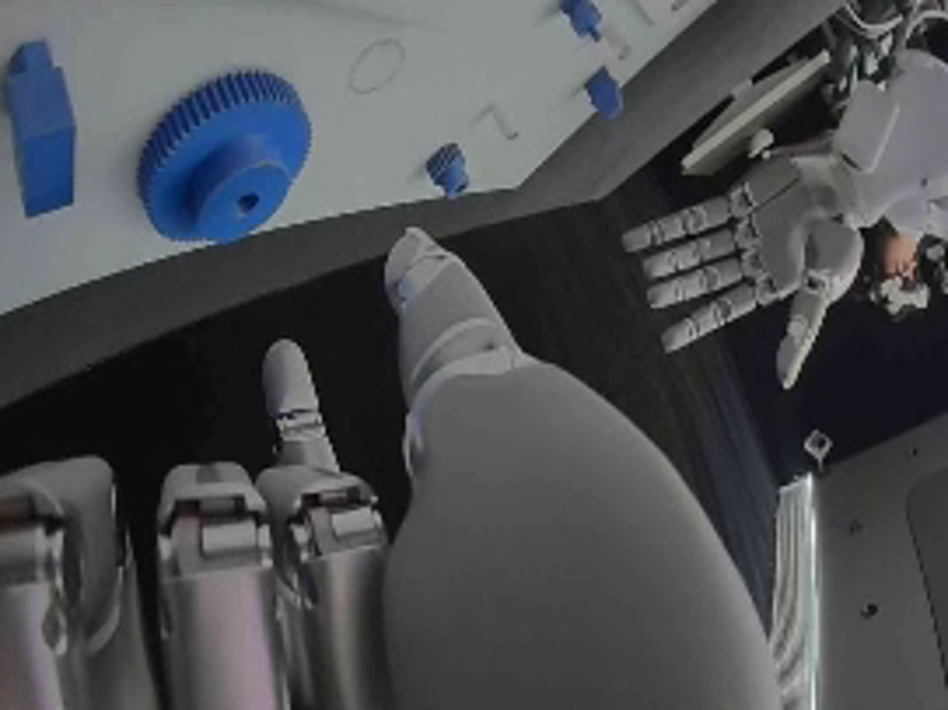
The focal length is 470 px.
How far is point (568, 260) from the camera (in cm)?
126.0
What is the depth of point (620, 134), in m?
0.447
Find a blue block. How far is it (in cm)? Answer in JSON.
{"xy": [40, 106], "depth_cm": 7.0}
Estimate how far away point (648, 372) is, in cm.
149.3
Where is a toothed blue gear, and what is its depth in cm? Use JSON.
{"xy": [232, 148], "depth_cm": 13.2}
